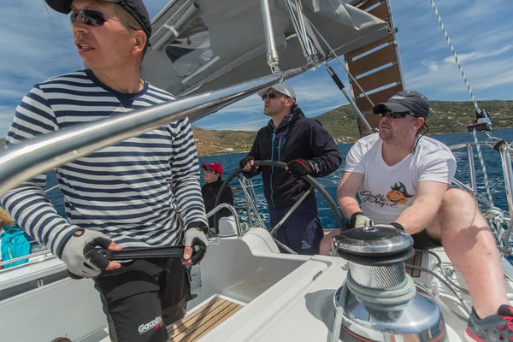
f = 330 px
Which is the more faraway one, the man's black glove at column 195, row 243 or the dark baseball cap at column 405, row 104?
The dark baseball cap
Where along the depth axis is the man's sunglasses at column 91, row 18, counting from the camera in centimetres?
86.9 centimetres
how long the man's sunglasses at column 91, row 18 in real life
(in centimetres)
18.7 centimetres
